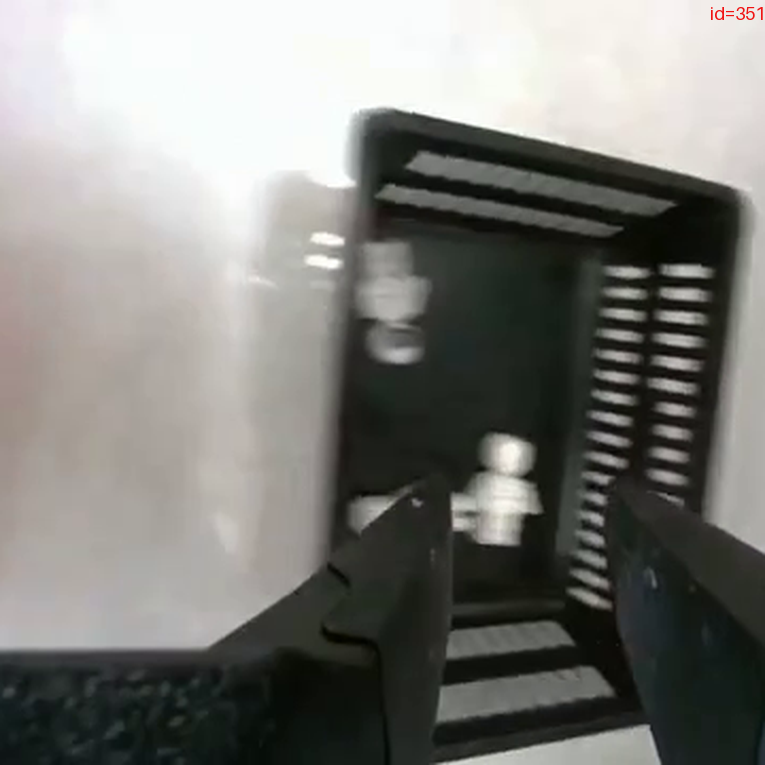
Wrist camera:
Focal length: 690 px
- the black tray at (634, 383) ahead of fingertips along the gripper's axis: 11.1 centimetres
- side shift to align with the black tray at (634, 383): right: 4.2 centimetres
